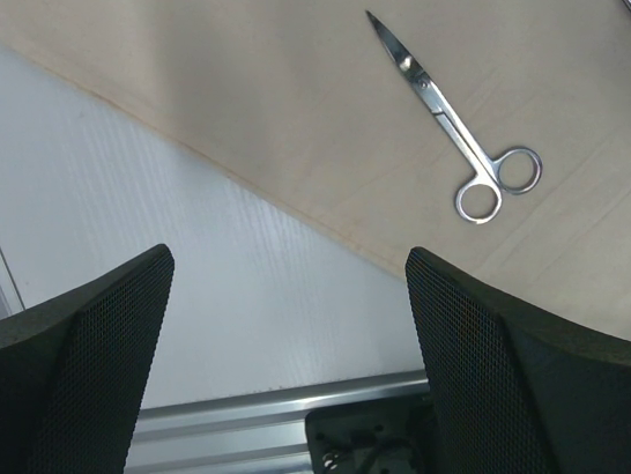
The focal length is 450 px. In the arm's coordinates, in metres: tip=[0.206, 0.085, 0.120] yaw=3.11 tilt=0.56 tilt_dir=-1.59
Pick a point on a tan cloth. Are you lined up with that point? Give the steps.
Tan cloth: at (223, 31)
Where the gripper would land: (291, 180)
Offset right in the picture ≈ -0.034 m
Offset up in the picture ≈ 0.078 m
Picture right, in the arm's axes = (cos(yaw), sin(yaw)) = (cos(3.11), sin(3.11)) = (-1.000, 0.032)
Picture up, in the arm's axes = (-sin(yaw), cos(yaw)) = (-0.032, -1.000)
Move = offset right × picture right + offset up × picture up = -0.034 × (-1.000, 0.032) + 0.078 × (-0.032, -1.000) = (0.032, -0.079) m
Target = tip + move = (0.206, 0.085) + (0.032, -0.079) = (0.238, 0.006) m
Distance to move = √(0.032² + (-0.079)²) = 0.085 m
Lined up (within 0.02 m)? 0.085 ≥ 0.02, so no
